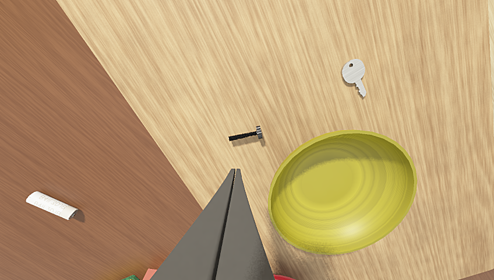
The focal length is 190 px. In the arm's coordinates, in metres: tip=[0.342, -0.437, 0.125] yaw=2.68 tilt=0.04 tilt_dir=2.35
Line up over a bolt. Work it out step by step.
Bolt: at (247, 135)
Going straight down, the gripper lands at: (238, 136)
Gap right in the image ≈ 0.009 m
Gap up in the image ≈ 0.001 m
Image right, in the arm's axes = (cos(yaw), sin(yaw)) = (cos(2.68), sin(2.68)) = (-0.895, 0.445)
Image up, in the arm's axes = (-sin(yaw), cos(yaw)) = (-0.445, -0.895)
Move = gap right · image right + gap up · image up = 0.009 · (-0.895, 0.445) + 0.001 · (-0.445, -0.895) = (-0.008, 0.003) m
New position = tip + move = (0.342, -0.437) + (-0.008, 0.003) = (0.334, -0.434) m
Distance to move = √((-0.008)² + 0.003²) = 0.009 m
Already lined up (within 0.02 m)? 0.009 < 0.02, so yes
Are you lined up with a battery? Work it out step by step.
Battery: at (52, 205)
Going straight down, the gripper lands at: (238, 136)
Gap right in the image ≈ -0.228 m
Gap up in the image ≈ -0.092 m
Image right, in the arm's axes = (cos(yaw), sin(yaw)) = (cos(2.68), sin(2.68)) = (-0.895, 0.445)
Image up, in the arm's axes = (-sin(yaw), cos(yaw)) = (-0.445, -0.895)
Move = gap right · image right + gap up · image up = -0.228 · (-0.895, 0.445) + (-0.092) · (-0.445, -0.895) = (0.245, -0.019) m
New position = tip + move = (0.342, -0.437) + (0.245, -0.019) = (0.587, -0.456) m
Distance to move = √(0.245² + (-0.019)²) = 0.246 m
Lined up (within 0.02 m)? 0.246 ≥ 0.02, so no
